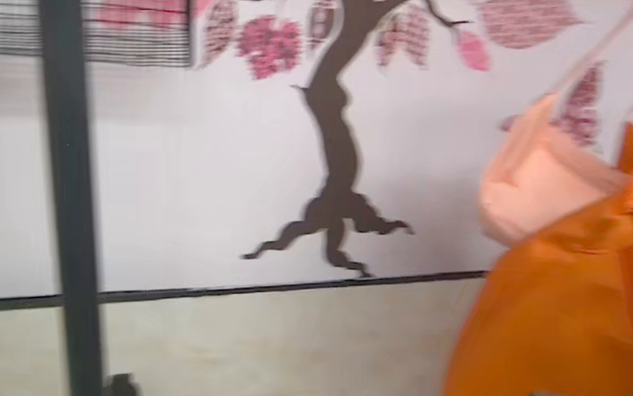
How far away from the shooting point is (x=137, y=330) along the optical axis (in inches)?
26.07

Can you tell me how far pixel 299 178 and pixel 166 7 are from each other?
0.28 m

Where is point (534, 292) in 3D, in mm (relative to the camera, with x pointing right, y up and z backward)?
(149, -58, -406)

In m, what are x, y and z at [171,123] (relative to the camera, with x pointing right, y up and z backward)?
(-0.181, 0.088, -0.668)

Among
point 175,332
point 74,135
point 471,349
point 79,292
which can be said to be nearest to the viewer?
point 74,135

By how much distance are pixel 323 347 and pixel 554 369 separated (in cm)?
31.6

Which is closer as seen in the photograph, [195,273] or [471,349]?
[471,349]

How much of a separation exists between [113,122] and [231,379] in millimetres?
309

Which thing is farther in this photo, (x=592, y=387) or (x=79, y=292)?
(x=592, y=387)

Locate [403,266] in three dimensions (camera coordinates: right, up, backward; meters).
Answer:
(0.128, -0.091, -0.867)

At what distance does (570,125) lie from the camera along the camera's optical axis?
87.0 cm

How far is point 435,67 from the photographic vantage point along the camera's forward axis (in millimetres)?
749

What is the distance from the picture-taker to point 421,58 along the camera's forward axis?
738mm

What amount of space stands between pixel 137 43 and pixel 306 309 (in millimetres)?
378

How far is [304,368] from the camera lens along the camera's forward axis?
65.1 cm

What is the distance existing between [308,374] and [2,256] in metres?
0.40

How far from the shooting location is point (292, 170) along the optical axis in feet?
2.45

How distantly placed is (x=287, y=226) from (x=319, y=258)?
0.07 meters

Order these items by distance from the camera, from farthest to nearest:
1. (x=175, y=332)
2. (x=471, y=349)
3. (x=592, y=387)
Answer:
(x=175, y=332) > (x=471, y=349) > (x=592, y=387)

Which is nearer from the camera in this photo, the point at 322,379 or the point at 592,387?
the point at 592,387

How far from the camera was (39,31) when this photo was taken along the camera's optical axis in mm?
223

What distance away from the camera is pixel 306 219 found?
78.4 cm

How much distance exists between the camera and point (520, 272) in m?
0.41
